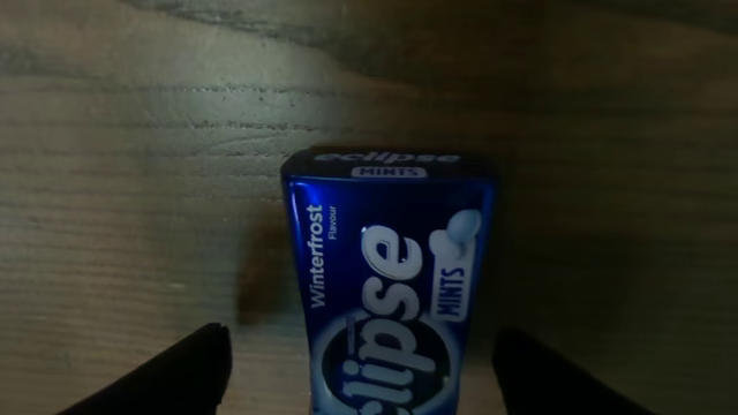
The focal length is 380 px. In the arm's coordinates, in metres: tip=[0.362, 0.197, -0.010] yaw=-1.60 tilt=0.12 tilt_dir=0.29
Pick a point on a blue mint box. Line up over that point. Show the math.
Blue mint box: at (391, 301)
Spot straight below the gripper: (368, 326)
Gap right in the image ≈ 0.004 m
Gap up in the image ≈ 0.021 m
Image right, in the arm's axes = (cos(yaw), sin(yaw)) = (cos(-1.60), sin(-1.60)) = (-0.029, -1.000)
Image up, in the arm's axes = (-sin(yaw), cos(yaw)) = (1.000, -0.029)
Move = gap right × image right + gap up × image up = 0.004 × (-0.029, -1.000) + 0.021 × (1.000, -0.029) = (0.021, -0.005) m
Goal = tip + move = (0.362, 0.197) + (0.021, -0.005) = (0.383, 0.192) m
Length of the move = √(0.021² + (-0.005)²) = 0.022 m
Lined up before moving (within 0.02 m)? 0.022 ≥ 0.02, so no
